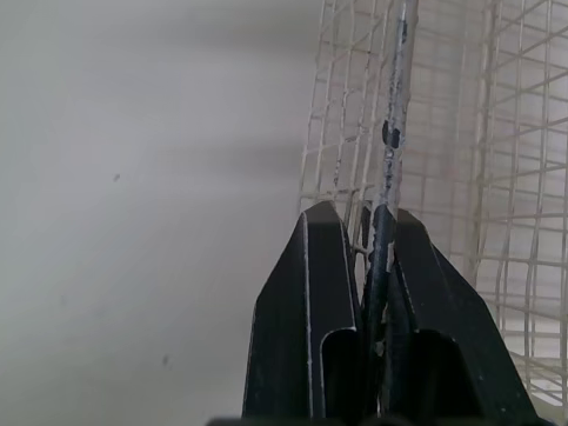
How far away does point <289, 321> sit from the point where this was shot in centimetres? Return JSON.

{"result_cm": 6.3}

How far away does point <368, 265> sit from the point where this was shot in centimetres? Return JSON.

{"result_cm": 7.2}

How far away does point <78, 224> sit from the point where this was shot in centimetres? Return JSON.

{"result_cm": 14.4}

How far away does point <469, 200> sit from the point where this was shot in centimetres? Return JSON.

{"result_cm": 16.5}

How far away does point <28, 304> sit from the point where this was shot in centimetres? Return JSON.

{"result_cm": 14.1}

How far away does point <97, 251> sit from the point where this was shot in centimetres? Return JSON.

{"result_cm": 14.5}

